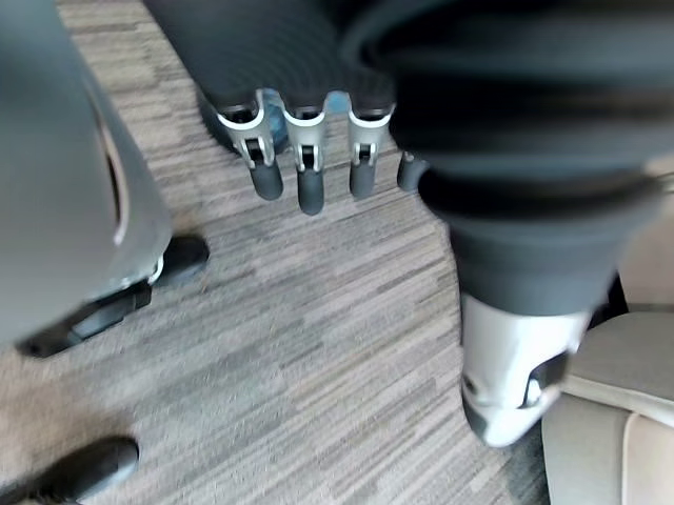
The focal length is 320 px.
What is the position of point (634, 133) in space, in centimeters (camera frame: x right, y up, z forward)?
(3.9, 1.7, 4.4)

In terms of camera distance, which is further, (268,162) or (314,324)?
(314,324)

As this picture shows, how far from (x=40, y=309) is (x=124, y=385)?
1.480 ft

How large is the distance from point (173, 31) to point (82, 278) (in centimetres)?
12.5

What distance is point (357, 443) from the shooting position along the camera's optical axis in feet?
2.115

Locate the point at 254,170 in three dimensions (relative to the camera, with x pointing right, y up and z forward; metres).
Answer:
(-0.046, 0.043, 0.154)

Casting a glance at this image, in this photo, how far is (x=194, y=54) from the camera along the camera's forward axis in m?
0.069

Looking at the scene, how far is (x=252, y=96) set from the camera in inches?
4.17

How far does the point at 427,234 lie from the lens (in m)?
0.772

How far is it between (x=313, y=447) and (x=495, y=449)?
51.2 cm

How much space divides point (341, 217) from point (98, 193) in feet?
1.767

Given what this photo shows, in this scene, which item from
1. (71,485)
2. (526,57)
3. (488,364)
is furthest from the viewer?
(71,485)

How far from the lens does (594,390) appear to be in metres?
0.598

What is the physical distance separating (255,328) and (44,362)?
11.38 inches

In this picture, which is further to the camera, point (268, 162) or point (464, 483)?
point (464, 483)

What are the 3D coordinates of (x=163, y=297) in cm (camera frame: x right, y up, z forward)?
(-29.6, -6.0, 50.9)

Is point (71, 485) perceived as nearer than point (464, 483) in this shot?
Yes

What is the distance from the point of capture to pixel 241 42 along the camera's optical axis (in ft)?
0.215

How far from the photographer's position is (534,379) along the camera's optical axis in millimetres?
68

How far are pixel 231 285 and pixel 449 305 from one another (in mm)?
513

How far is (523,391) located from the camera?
70mm

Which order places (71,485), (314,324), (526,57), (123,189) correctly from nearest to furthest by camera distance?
(526,57), (123,189), (71,485), (314,324)

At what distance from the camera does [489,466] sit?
804 millimetres
